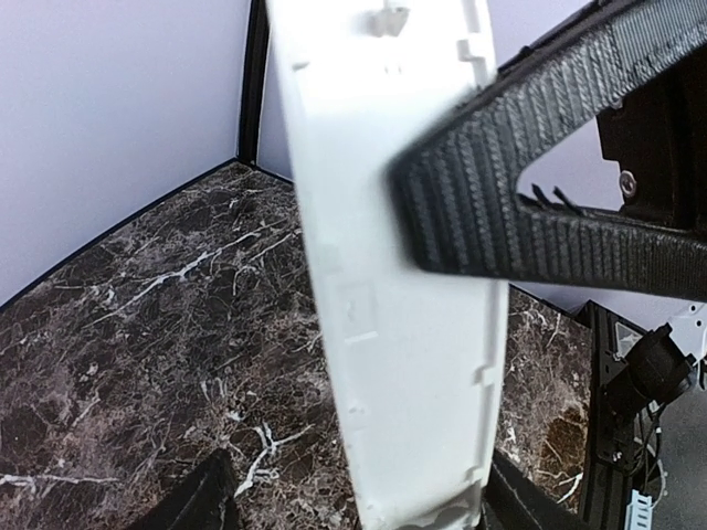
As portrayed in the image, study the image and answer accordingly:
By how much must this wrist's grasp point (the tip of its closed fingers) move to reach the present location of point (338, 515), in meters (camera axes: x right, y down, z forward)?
(-0.007, 0.164, 0.192)

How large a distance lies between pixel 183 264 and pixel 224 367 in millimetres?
168

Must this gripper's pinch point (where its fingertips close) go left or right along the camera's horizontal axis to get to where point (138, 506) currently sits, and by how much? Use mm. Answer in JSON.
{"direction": "left", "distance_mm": 180}

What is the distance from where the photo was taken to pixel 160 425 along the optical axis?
1.020 ft

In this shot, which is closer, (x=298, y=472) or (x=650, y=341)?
(x=298, y=472)

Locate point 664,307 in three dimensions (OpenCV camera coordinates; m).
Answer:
(0.584, 0.075, 0.516)

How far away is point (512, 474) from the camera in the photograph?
0.243ft

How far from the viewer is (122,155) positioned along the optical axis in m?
0.479

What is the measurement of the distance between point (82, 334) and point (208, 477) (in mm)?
383

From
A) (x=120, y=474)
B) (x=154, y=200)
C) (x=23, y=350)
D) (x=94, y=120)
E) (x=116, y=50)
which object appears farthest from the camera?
(x=154, y=200)

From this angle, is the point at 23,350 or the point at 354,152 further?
the point at 23,350

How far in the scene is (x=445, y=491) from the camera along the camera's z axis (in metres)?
0.066

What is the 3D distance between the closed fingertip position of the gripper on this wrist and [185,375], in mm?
318

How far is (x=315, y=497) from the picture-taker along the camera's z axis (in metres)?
0.293

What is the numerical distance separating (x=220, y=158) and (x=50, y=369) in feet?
1.659

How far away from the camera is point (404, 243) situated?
47 millimetres

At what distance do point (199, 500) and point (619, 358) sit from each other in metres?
0.611

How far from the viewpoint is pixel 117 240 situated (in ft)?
1.566

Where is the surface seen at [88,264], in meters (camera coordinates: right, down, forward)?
(-0.345, -0.003, 0.433)

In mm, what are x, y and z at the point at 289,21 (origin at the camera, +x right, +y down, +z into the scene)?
(-6, -28, 36)

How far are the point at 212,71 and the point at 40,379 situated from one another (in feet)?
1.752

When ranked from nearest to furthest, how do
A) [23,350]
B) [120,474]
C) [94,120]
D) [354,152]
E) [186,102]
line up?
[354,152] < [120,474] < [23,350] < [94,120] < [186,102]

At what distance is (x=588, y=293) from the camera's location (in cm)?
57.8

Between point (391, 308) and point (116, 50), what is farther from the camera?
point (116, 50)

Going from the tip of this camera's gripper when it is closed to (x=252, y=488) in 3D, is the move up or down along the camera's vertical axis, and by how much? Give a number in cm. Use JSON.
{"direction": "down", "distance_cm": 14.2}

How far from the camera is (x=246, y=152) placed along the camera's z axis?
73.6cm

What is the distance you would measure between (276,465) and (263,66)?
0.648m
